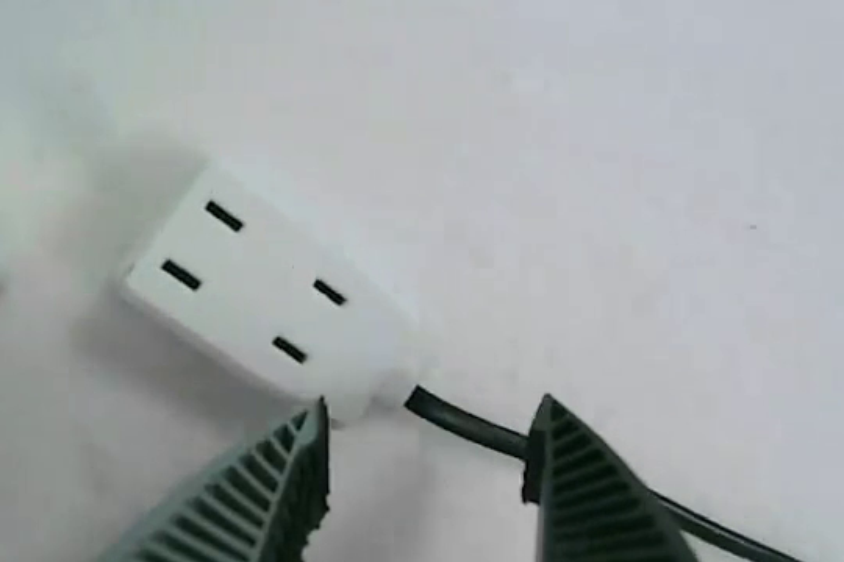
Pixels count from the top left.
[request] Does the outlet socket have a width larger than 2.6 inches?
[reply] No
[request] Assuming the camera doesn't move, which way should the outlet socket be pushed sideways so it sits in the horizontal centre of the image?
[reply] Right
